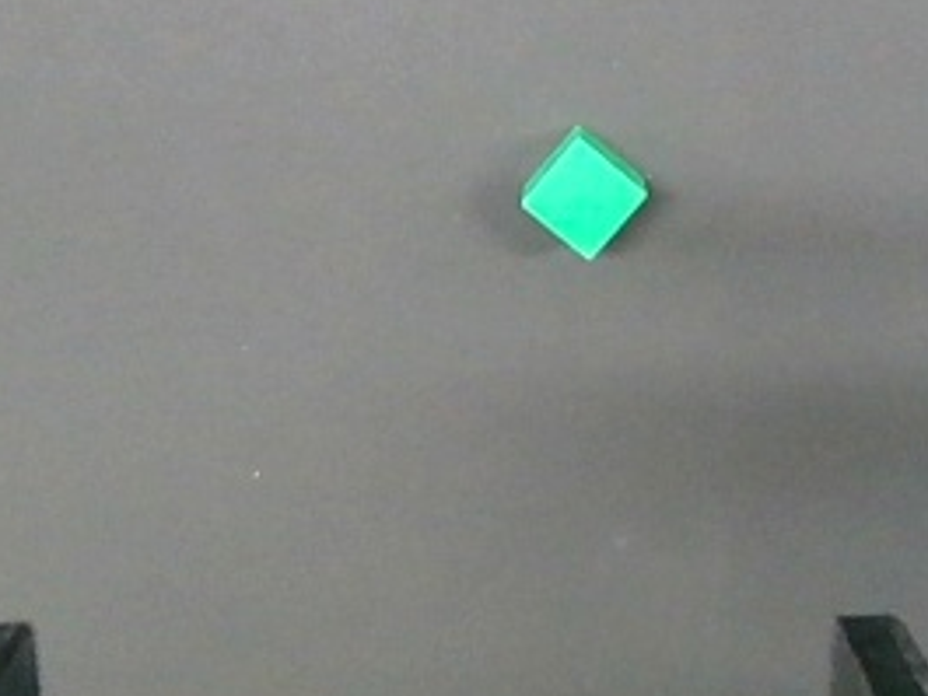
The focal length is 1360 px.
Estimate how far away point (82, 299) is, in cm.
57.8
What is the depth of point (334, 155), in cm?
56.1
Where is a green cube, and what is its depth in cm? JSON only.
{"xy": [590, 194], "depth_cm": 52.7}
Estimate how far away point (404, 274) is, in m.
0.571
